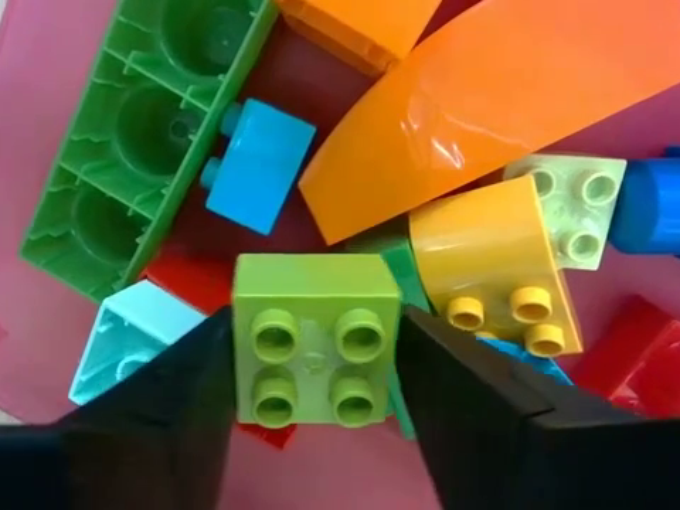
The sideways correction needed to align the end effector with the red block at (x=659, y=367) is 10.3 centimeters to the right.
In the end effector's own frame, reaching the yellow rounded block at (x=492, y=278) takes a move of 4.4 centimeters to the right, 0.9 centimeters up and 1.2 centimeters forward.
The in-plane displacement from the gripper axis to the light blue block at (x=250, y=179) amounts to 1.8 centimeters to the left and 3.1 centimeters up.
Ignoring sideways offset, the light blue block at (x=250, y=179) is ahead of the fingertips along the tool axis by 2.6 centimeters.
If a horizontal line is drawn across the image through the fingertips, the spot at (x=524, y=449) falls below it.
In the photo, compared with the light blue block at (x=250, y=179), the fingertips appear lower.
